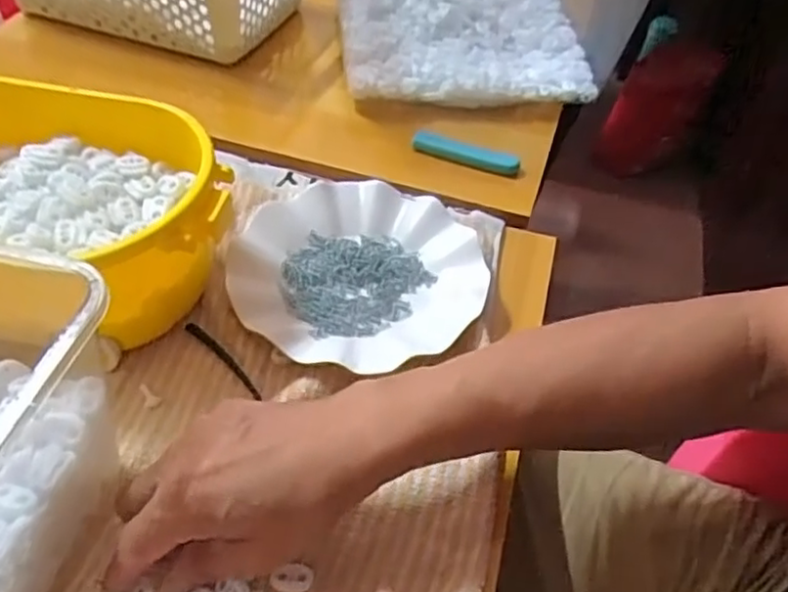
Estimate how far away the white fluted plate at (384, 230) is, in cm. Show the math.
Opposite edges: (225, 278), (490, 278)
Actual size ~ 19.4 cm
Size in pixels = 490 - 225 = 265 px
Focal length ~ 670 px
Depth = focal length * actual size / size in pixels = 670 * 19.4 / 265 = 49.0 cm
